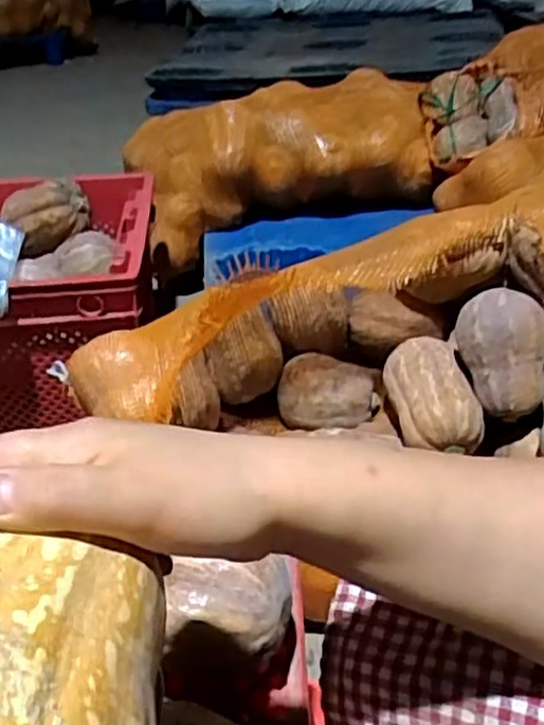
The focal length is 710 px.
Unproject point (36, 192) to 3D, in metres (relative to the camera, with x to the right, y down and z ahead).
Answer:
(-0.407, -0.294, 1.205)

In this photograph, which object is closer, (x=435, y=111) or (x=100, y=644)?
(x=100, y=644)

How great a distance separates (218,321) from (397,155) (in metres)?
0.806

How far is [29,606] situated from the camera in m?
0.192

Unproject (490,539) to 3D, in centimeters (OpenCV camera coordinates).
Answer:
(8.2, 6.6, 27.0)

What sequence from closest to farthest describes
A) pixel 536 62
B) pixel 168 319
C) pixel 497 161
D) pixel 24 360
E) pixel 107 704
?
1. pixel 107 704
2. pixel 168 319
3. pixel 24 360
4. pixel 497 161
5. pixel 536 62

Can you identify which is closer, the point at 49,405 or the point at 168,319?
the point at 168,319

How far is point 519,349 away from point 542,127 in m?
0.669

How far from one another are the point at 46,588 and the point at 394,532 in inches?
4.95

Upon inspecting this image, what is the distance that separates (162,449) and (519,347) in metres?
0.671

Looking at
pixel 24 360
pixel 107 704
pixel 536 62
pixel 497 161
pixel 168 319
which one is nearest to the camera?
pixel 107 704

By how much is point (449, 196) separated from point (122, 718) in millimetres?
1321

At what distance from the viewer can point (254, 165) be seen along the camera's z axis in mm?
1412

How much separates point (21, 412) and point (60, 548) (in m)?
0.965

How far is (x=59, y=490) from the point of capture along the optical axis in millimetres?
213

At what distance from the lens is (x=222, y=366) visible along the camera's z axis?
2.988ft

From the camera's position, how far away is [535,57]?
142.3cm

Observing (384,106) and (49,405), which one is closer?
(49,405)

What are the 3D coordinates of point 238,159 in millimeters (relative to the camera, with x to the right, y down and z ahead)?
(-66, -400, 1392)

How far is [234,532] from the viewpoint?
23.9cm

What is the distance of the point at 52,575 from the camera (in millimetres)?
204

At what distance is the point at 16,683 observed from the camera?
171mm

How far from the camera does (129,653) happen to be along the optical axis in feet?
0.684
